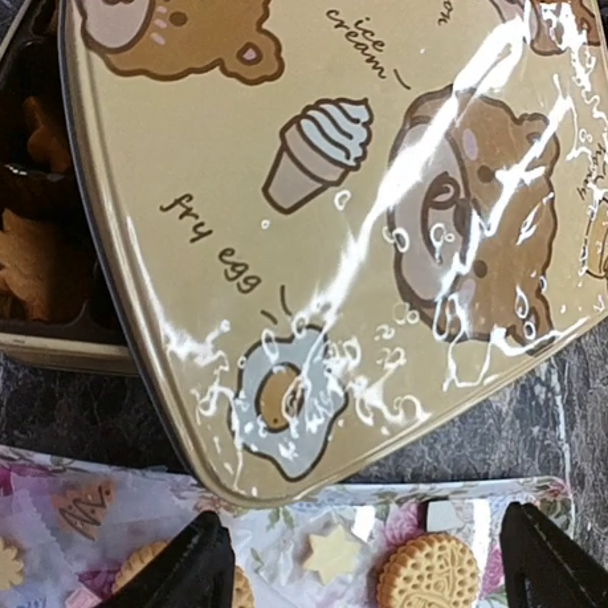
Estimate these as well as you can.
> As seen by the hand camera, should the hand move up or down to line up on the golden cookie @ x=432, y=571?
Down
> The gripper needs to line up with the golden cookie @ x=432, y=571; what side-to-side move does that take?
Right by 2.7 centimeters
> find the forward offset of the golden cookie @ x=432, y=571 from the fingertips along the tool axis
3.5 centimeters
